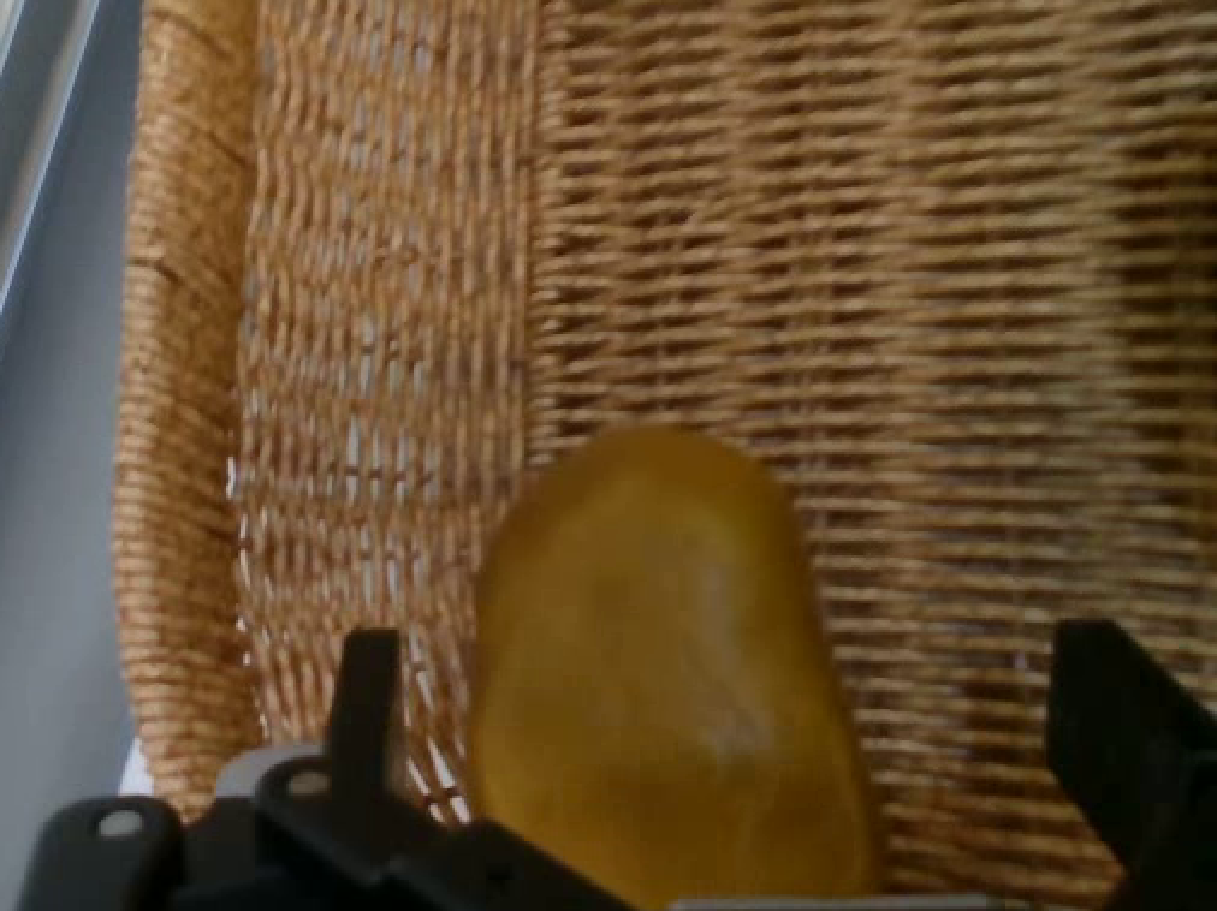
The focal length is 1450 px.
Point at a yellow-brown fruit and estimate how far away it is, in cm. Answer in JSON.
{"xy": [665, 741], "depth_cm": 20.6}
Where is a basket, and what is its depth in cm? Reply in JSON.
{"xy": [797, 152], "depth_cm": 26.8}
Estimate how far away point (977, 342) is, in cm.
24.8
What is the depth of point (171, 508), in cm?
22.8
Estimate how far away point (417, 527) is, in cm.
26.7
